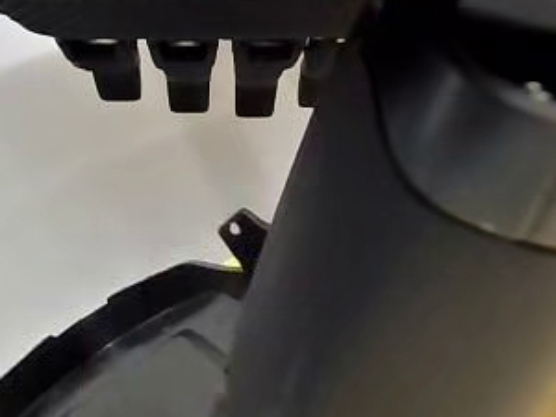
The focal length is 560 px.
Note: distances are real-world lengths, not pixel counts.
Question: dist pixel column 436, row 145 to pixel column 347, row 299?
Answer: 0.9 in

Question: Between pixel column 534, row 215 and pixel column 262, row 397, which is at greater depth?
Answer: pixel column 262, row 397

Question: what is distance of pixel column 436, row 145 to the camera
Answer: 2.3 in

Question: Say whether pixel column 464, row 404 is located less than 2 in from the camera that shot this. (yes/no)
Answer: no

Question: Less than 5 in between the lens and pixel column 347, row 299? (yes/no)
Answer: yes

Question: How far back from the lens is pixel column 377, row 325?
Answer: 2.8 in

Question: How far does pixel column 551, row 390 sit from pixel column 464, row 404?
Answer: 0.4 in

